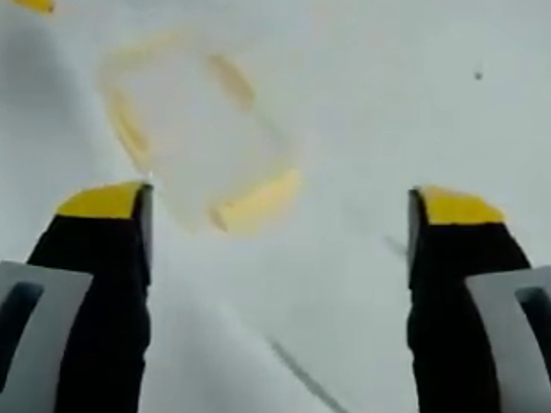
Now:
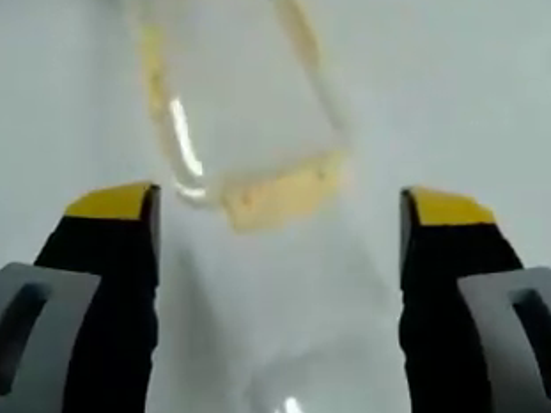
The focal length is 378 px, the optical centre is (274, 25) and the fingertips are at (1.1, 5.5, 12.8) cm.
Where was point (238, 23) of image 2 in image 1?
[181, 85]
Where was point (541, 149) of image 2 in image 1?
[460, 129]
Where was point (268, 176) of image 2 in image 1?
[237, 197]
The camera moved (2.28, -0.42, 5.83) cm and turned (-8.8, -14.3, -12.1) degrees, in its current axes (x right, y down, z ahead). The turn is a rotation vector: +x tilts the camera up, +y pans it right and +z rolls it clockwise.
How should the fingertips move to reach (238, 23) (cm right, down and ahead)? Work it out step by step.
Match in image 1: (181, 85)
Lens distortion: too large to triangulate
Estimated depth ≈ 26.8 cm
Right of the camera = (x - centre x) · depth / focal length = (238 - 274) · 26.8 / 378 = -2.6 cm
Down from the camera = (y - centre y) · depth / focal length = (23 - 25) · 26.8 / 378 = -0.1 cm
Offset = (right, down, depth) - fingertips = (-2.6, -0.1, 26.8) - (1.1, 5.5, 12.8) = (-3.7, -5.6, 14.0) cm
Would closing now pinch that exact spot? no
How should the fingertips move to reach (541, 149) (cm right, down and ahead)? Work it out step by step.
Match in image 1: (460, 129)
Lens distortion: too large to triangulate
Estimated depth ≈ 21.1 cm
Right of the camera ≈ 19.2 cm
Down from the camera ≈ 9.0 cm
Offset = (right, down, depth) - fingertips = (19.2, 9.0, 21.1) - (1.1, 5.5, 12.8) = (18.1, 3.5, 8.3) cm
Would closing now pinch that exact spot? no
